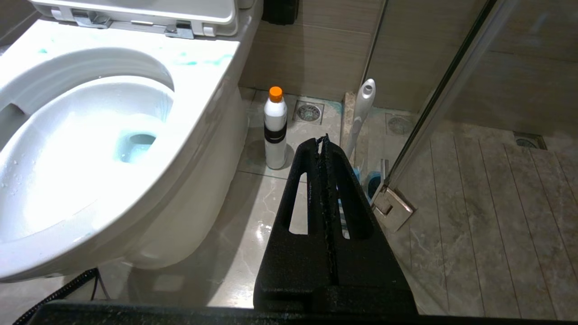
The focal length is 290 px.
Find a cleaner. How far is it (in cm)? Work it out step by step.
Position in the image: (275, 128)
Endpoints: (264, 128), (287, 127)
Size in pixels = √((287 - 264)² + (128 - 127)²) = 23 px
Real size ≈ 6.0 cm
Distance = focal length · real size / size in pixels = 290 · 6.0 / 23 = 75.7 cm
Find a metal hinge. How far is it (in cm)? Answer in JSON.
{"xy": [392, 207], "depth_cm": 50.5}
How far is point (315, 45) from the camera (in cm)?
90.2
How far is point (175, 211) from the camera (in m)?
0.583
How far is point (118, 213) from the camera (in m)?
0.369
